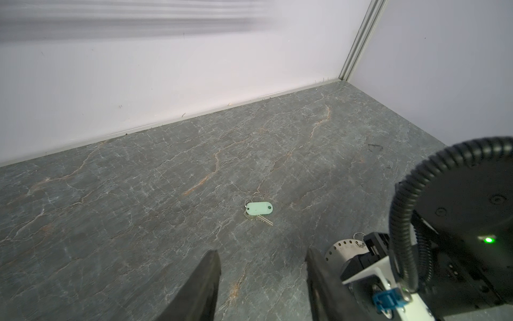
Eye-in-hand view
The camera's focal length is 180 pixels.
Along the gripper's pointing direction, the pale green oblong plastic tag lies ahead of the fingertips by 0.188m.
